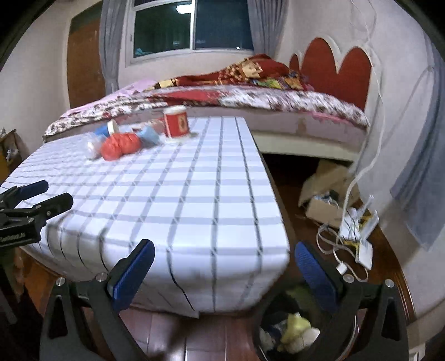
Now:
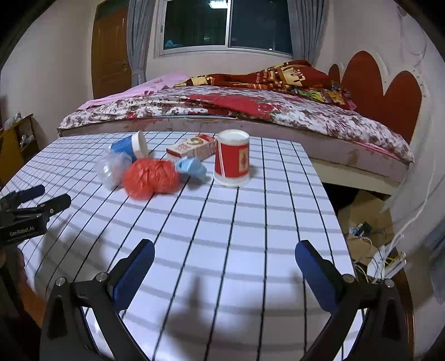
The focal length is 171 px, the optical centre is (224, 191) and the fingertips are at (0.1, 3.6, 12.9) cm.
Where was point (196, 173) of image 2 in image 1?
[150, 137]
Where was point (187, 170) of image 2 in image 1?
[143, 134]
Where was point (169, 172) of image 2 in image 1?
[132, 139]
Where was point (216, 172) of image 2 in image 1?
[165, 136]
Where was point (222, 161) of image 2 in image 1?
[168, 127]
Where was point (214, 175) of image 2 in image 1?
[165, 139]
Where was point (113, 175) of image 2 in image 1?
[94, 148]
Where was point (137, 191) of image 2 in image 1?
[111, 155]
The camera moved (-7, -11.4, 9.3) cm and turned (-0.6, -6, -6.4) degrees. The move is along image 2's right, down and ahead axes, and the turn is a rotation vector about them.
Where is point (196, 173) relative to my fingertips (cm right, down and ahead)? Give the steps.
Match in image 1: (150, 137)
Lens distortion: too large to triangulate
Depth by eye ≈ 27.1 cm
Right of the camera = (x - centre x) × depth / focal length = (196 - 224) × 27.1 / 171 = -4.4 cm
Down from the camera = (y - centre y) × depth / focal length = (173 - 191) × 27.1 / 171 = -2.9 cm
Offset = (right, down, depth) - fingertips = (-4.4, -2.9, 27.1) - (0.1, 3.6, 12.9) = (-4.5, -6.5, 14.2) cm
Is that point where the fingertips would close? no
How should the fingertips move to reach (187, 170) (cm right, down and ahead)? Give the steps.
Match in image 1: (143, 134)
Lens distortion: too large to triangulate
Depth by eye ≈ 25.3 cm
Right of the camera = (x - centre x) × depth / focal length = (187 - 224) × 25.3 / 171 = -5.5 cm
Down from the camera = (y - centre y) × depth / focal length = (170 - 191) × 25.3 / 171 = -3.1 cm
Offset = (right, down, depth) - fingertips = (-5.5, -3.1, 25.3) - (0.1, 3.6, 12.9) = (-5.6, -6.7, 12.4) cm
Is that point where the fingertips would close? no
